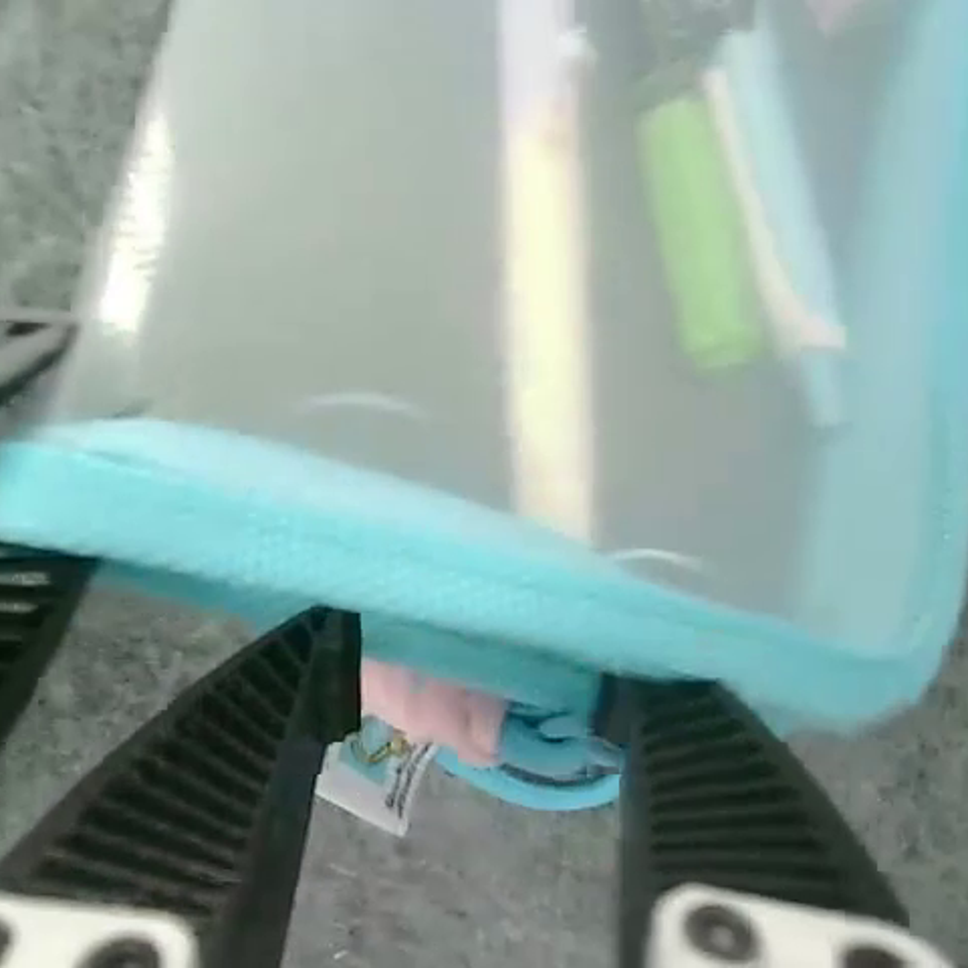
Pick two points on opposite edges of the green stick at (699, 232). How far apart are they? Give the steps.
Actual size ~ 1.8 cm
Opposite edges: (658, 243), (741, 222)
Apparent size = sqrt((741 - 658)**2 + (243 - 222)**2) = 86 px
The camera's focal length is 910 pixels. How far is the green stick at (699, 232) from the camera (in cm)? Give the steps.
Depth = focal length * actual size / apparent size = 910 * 1.8 / 86 = 19.0 cm
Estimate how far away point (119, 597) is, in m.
0.20
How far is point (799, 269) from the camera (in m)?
0.19
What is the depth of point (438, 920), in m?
0.21
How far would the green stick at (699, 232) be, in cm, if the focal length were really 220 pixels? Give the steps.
Depth = focal length * actual size / apparent size = 220 * 1.8 / 86 = 4.6 cm
